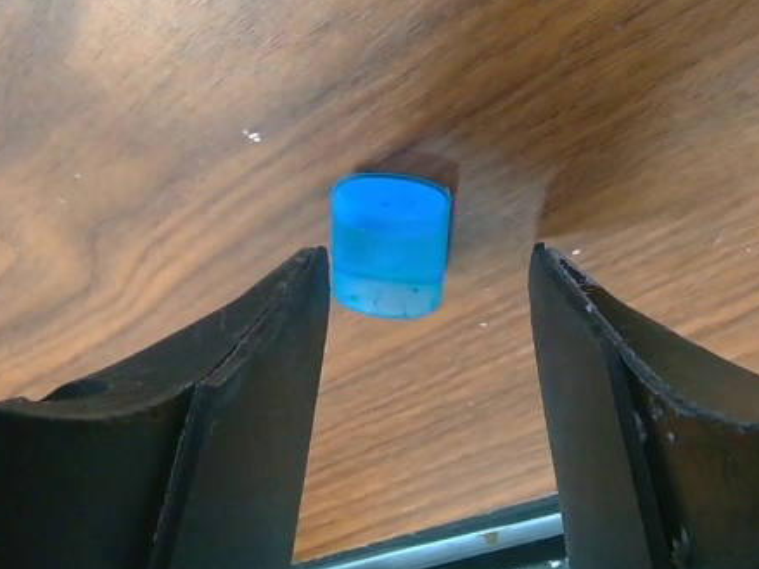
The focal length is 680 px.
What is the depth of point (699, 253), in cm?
15.5
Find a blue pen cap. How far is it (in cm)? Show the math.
Location: (391, 220)
Endpoints: (392, 175), (392, 317)
Size in the image = 317 - 175 = 142 px
Actual size ≈ 3.3 cm
Depth = focal length × actual size / size in the image = 680 × 3.3 / 142 = 15.8 cm
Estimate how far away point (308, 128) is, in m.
0.148
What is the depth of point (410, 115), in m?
0.143
